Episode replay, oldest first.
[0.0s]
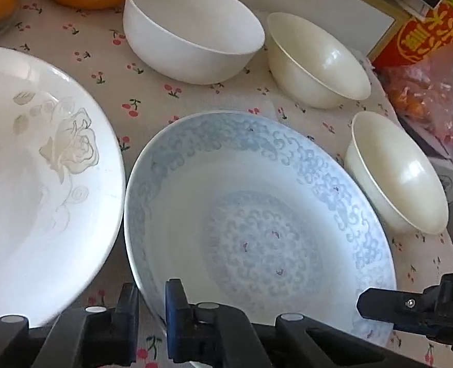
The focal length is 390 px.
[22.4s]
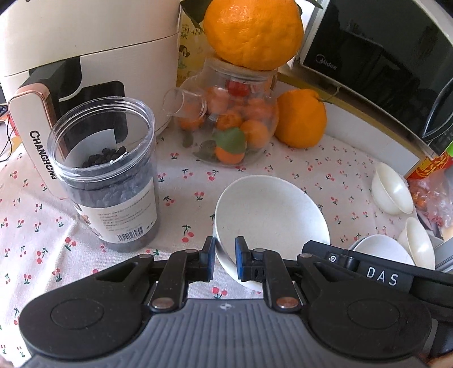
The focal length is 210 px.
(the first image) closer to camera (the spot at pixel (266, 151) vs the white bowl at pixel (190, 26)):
The spot at pixel (266, 151)
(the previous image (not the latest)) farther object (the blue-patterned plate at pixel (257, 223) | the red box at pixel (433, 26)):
The red box
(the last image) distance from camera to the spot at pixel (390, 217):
30.0 cm
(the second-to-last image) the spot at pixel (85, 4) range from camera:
26.8 cm
